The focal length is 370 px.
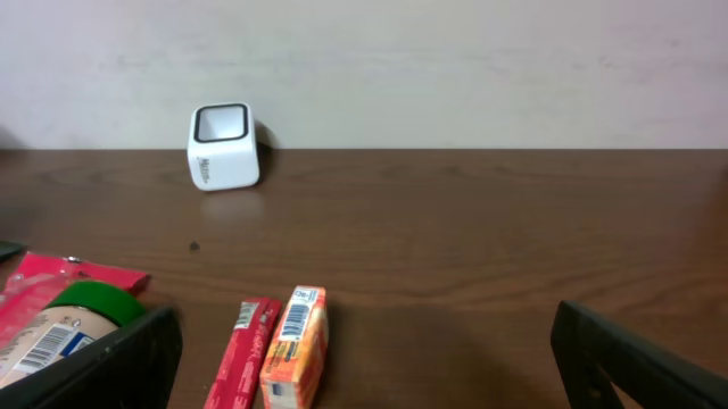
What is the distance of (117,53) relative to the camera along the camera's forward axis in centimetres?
55.9

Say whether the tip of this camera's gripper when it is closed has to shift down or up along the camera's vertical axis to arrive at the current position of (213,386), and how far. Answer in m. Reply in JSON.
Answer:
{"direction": "down", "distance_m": 0.090}

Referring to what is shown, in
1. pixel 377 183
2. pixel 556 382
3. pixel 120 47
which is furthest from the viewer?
pixel 120 47

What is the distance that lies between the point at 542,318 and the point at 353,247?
188 mm

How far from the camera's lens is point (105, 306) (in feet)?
0.818

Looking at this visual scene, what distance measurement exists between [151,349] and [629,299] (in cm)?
37.3

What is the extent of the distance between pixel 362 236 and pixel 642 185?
0.392 m

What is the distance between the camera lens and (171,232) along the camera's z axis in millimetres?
425

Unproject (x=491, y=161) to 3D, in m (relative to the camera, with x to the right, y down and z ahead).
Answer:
(0.202, -0.063, 0.568)

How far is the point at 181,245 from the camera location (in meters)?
0.403

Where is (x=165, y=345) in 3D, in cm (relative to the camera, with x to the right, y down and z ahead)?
(-4.5, 3.3, 8.5)

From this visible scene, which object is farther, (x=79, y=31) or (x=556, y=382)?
(x=79, y=31)

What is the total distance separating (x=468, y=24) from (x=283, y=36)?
26.5 centimetres

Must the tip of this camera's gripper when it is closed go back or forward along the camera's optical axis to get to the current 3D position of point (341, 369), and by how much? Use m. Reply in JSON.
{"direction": "forward", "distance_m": 0.175}

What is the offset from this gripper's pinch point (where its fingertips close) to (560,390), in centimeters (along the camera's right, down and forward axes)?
(13.7, 9.4, 15.6)

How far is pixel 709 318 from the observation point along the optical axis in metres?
0.299

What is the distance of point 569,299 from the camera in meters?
0.321

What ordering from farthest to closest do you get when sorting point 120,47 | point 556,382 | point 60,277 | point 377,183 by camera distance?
1. point 120,47
2. point 377,183
3. point 60,277
4. point 556,382

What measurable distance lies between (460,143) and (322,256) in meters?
0.346

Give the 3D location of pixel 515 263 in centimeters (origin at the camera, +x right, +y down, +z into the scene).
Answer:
(15.4, 6.0, 36.5)

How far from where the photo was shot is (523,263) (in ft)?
1.196

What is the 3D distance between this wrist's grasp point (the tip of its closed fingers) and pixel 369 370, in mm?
194

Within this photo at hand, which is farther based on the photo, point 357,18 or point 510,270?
point 357,18

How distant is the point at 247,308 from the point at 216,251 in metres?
0.112

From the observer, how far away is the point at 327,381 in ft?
0.860

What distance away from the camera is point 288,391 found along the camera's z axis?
0.706ft

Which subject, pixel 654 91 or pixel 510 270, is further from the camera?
pixel 654 91
